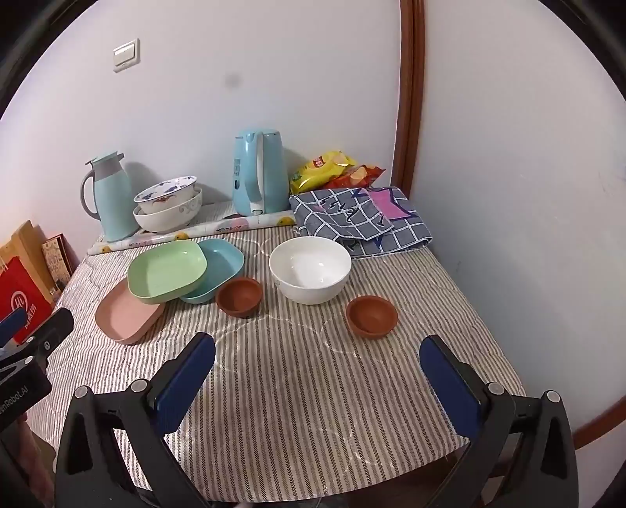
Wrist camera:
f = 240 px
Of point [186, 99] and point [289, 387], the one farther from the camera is point [186, 99].
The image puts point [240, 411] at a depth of 233 millimetres.
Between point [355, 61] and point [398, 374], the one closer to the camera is point [398, 374].
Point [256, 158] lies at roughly 434 millimetres from the camera.
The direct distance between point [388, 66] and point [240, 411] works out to 852 millimetres.
